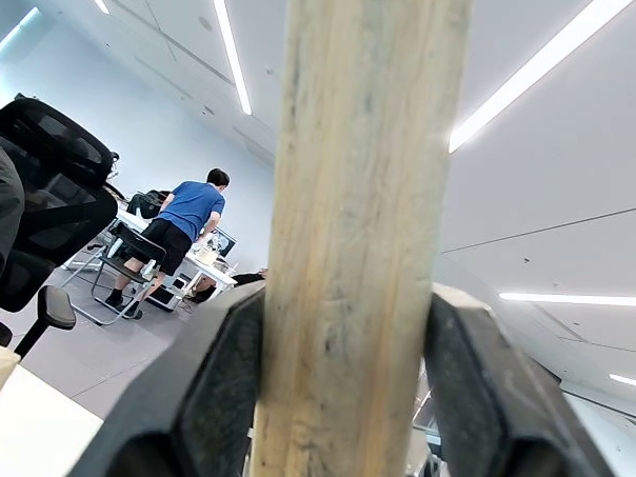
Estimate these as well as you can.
The estimated depth of the long leg seen at (356, 245) from the camera is 7.6 cm.
Looking through the camera, the spot at (198, 311) is about 7.5 cm away.
Measured from the camera, the spot at (394, 80) is 7.5 cm away.
The distance from the long leg seen at (356, 245) to the spot at (394, 80) is 3.9 cm.
The vector from the spot at (314, 35) to the spot at (60, 247) has a length of 132.2 cm.
The spot at (384, 220) lies at roughly 7.5 cm from the camera.
Of the spot at (60, 247) and the spot at (293, 344), the one nearer the lens is the spot at (293, 344).
